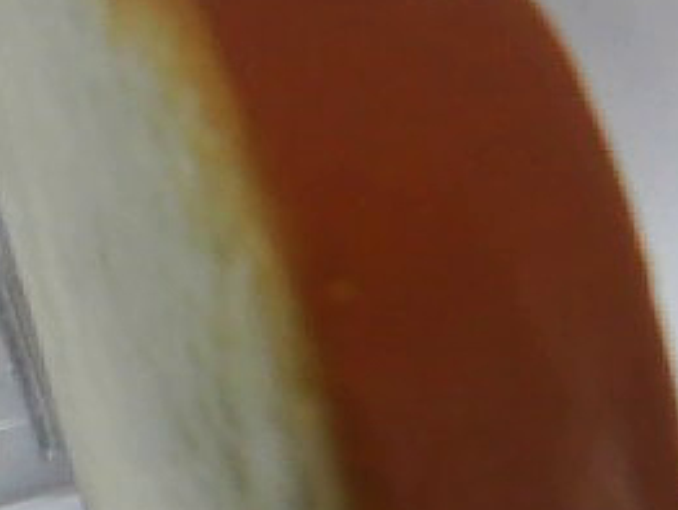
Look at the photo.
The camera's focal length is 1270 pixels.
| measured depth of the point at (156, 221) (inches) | 3.2 |
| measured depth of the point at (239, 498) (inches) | 3.1 |
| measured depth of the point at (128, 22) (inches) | 2.8 |
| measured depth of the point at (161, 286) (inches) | 3.3 |
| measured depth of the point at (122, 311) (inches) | 4.0 |
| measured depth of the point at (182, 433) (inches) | 3.7 |
